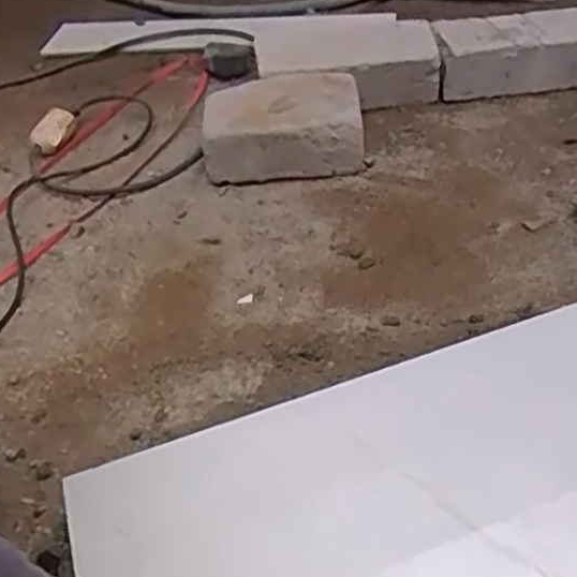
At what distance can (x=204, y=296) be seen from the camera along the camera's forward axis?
0.801 metres

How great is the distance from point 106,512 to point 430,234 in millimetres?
495

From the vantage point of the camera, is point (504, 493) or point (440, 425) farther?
point (440, 425)

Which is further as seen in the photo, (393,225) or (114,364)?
(393,225)

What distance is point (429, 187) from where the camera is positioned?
915mm

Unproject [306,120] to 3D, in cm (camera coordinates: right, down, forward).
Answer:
(2.5, -20.8, 91.1)

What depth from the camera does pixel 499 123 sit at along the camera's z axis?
3.343 ft

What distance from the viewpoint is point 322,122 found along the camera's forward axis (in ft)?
2.988

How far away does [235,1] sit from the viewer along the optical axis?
4.644 feet

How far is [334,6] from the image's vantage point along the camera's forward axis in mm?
1390

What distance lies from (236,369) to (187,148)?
0.448 metres

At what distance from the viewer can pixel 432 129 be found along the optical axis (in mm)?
1020

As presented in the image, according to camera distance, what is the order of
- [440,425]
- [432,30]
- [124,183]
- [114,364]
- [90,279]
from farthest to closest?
[432,30], [124,183], [90,279], [114,364], [440,425]

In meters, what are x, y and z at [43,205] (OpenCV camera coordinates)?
(-0.314, -0.104, 0.961)

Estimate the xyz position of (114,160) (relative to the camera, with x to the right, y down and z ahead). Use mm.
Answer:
(-243, -178, 1050)

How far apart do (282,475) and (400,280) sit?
323mm

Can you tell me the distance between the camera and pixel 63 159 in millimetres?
1043

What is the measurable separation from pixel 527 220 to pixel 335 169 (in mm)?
257

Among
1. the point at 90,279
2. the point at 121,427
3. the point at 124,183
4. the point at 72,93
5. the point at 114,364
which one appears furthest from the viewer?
the point at 72,93

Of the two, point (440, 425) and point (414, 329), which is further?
point (414, 329)

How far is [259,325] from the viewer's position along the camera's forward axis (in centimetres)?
75.2

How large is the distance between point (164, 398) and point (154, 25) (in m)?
0.910

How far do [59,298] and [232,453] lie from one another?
369mm
